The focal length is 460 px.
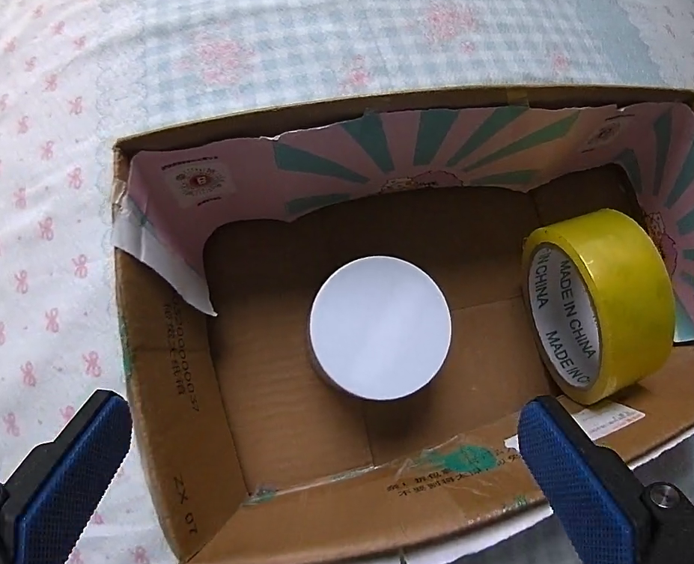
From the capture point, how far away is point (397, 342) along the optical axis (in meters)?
0.215

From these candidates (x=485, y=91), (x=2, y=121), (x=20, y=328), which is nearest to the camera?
(x=485, y=91)

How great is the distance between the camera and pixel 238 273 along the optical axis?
9.90 inches

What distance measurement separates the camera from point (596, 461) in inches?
3.14

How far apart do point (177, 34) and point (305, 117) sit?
7.33 inches

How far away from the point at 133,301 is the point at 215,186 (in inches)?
2.98

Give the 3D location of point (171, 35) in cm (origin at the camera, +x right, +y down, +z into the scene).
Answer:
(-12.6, -17.8, 28.3)

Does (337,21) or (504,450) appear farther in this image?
(337,21)

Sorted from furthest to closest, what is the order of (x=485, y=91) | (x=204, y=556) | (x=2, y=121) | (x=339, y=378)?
(x=2, y=121) > (x=339, y=378) > (x=485, y=91) > (x=204, y=556)

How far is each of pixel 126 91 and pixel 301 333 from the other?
0.205 meters

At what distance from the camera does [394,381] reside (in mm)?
211

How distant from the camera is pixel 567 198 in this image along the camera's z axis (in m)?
0.277

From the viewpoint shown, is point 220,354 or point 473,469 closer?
point 473,469

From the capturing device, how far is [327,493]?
0.206 m

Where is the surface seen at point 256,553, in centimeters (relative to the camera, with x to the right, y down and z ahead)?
(-3.2, 9.9, 14.5)

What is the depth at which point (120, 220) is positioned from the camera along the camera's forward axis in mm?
161

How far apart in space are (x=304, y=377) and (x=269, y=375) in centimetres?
1.9

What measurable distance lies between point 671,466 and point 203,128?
359 mm

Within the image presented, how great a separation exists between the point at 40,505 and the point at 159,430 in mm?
96

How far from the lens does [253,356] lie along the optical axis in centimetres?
24.5

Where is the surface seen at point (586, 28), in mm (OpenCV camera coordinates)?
(208, -214, 314)

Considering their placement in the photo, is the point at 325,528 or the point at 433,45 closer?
the point at 325,528

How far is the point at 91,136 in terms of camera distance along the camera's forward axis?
26.6 centimetres
